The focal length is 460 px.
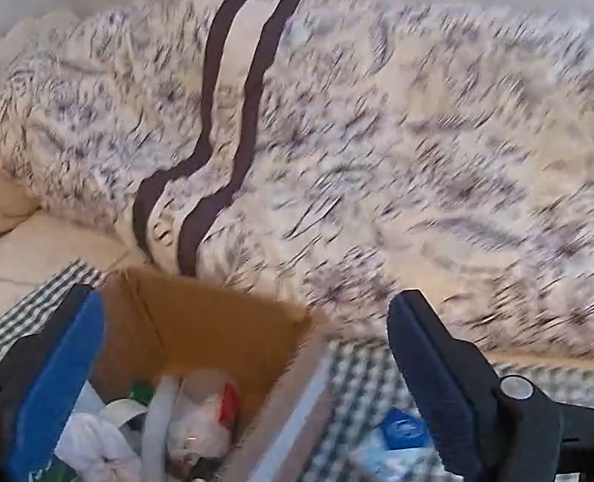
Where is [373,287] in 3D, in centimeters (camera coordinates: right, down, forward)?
(8.5, 5.2, 50.4)

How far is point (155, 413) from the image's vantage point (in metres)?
0.389

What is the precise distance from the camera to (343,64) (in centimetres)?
72.2

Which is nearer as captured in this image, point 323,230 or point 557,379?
point 557,379

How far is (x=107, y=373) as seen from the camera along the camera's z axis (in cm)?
44.5

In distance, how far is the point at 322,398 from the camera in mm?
383

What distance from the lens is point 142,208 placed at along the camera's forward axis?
0.616 meters

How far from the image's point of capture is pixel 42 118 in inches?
29.65

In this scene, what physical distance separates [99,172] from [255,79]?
30.8 cm

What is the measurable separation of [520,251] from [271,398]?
12.64 inches

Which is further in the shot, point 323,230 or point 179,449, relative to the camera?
point 323,230

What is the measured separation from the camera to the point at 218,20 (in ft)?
2.518

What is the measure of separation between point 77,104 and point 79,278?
0.358m

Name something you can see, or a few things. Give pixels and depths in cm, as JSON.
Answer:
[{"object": "small blue-and-white packet", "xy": [393, 448], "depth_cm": 38.9}]

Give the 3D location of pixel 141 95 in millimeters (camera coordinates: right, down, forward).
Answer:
(-302, -281, 826)

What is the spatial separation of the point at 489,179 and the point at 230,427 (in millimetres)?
425

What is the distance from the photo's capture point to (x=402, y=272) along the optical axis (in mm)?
501

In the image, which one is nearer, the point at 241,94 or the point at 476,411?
the point at 476,411
